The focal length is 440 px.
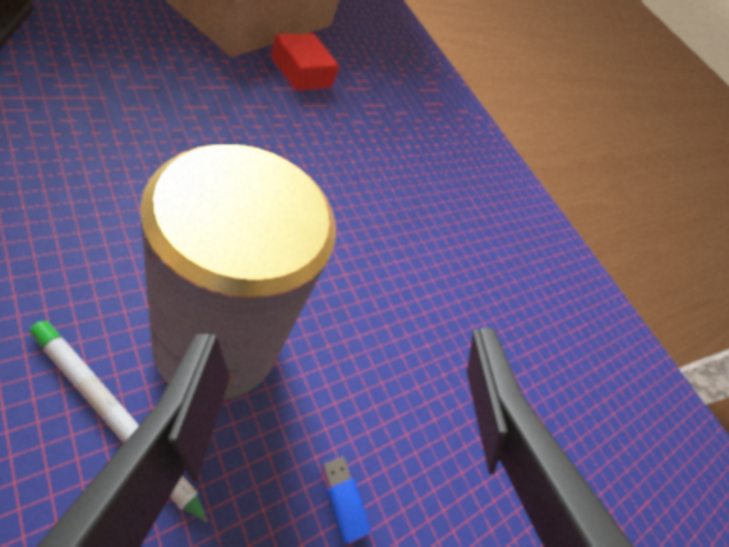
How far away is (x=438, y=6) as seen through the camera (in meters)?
2.183

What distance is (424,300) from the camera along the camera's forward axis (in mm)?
318

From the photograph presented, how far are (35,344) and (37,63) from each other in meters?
0.209

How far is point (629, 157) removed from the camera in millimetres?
2076

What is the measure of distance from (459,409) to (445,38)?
7.000 feet

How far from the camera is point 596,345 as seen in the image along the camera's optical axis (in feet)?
1.168

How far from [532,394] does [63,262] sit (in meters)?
0.304

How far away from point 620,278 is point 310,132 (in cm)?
151.9

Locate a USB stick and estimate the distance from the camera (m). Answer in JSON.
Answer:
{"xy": [345, 500], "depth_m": 0.221}

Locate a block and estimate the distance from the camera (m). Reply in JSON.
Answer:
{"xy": [304, 61], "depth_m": 0.377}

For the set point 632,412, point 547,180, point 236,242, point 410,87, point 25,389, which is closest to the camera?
point 236,242

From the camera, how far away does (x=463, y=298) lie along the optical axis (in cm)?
33.2

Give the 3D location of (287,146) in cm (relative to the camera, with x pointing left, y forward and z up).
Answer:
(6.0, 35.1, 10.1)

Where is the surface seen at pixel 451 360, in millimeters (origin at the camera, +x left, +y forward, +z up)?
(-61, 298, -60)

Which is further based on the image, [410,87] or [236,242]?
[410,87]

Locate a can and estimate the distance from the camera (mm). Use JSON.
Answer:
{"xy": [231, 256], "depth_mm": 141}

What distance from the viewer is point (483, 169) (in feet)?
1.412

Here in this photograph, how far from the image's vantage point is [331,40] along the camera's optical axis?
45.4 centimetres

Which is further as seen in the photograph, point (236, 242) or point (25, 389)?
point (25, 389)

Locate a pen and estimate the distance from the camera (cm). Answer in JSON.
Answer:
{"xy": [104, 403], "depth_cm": 20.8}

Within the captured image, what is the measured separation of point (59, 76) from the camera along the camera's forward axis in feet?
1.011
